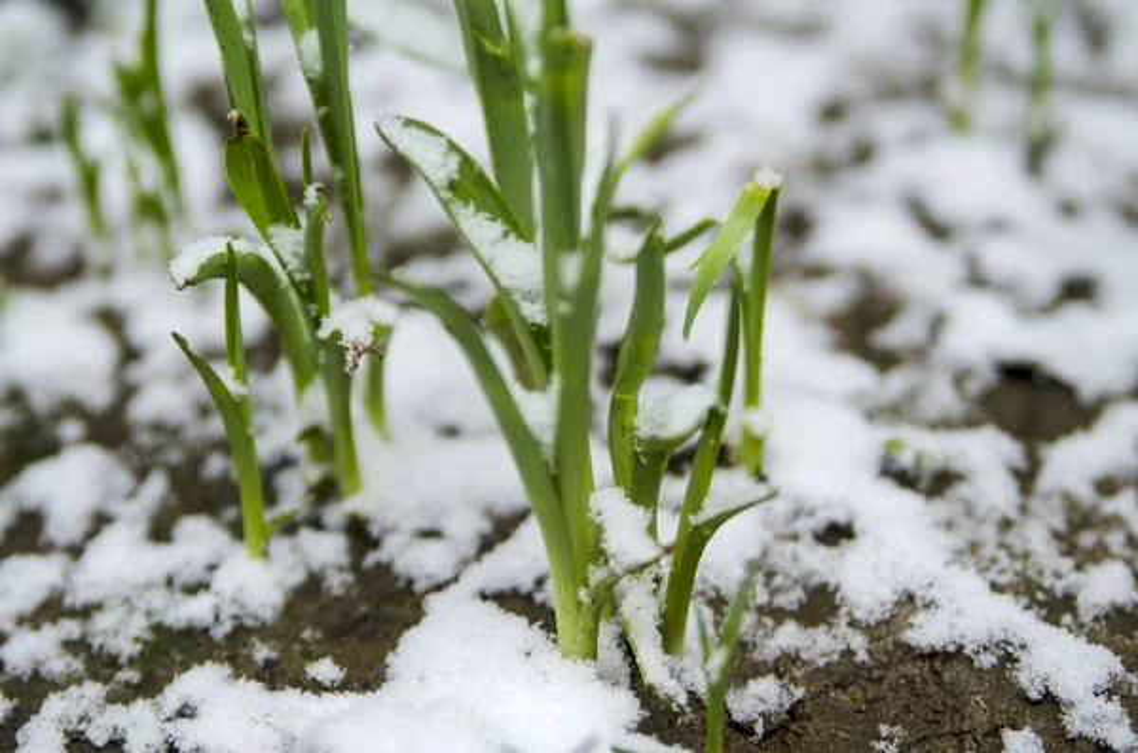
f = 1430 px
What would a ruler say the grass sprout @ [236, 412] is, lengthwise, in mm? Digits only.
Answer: 74
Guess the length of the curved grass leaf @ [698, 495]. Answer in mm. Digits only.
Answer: 81
